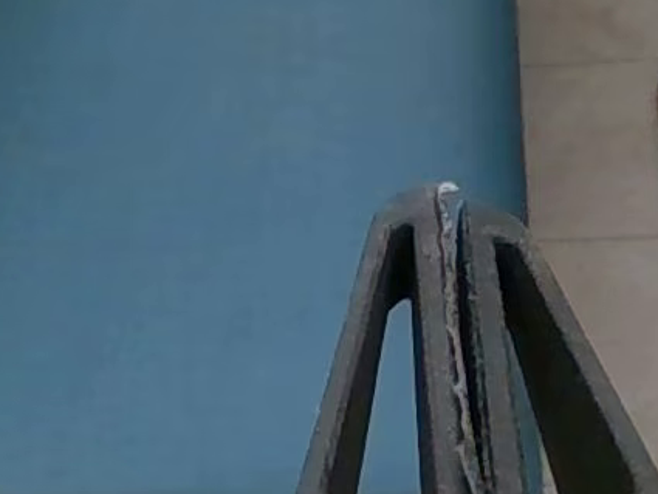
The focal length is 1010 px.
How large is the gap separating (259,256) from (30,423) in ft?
0.58

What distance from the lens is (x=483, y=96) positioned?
0.74 m

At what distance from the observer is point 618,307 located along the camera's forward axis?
116.4 cm

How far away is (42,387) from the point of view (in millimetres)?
627

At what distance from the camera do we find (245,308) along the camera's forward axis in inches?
25.39

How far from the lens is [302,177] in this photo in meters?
0.71

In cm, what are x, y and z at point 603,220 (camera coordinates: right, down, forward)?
(33.9, -3.2, 124.8)

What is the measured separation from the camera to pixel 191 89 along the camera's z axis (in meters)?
0.79

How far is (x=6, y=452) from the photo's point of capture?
59.8 centimetres

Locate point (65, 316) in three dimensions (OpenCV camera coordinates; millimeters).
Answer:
(-171, 46, 660)

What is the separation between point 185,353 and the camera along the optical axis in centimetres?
62.8

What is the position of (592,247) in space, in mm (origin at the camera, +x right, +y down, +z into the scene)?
(320, 1, 1225)

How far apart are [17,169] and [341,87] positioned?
25.0 cm

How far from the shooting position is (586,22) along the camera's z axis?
148.8 centimetres
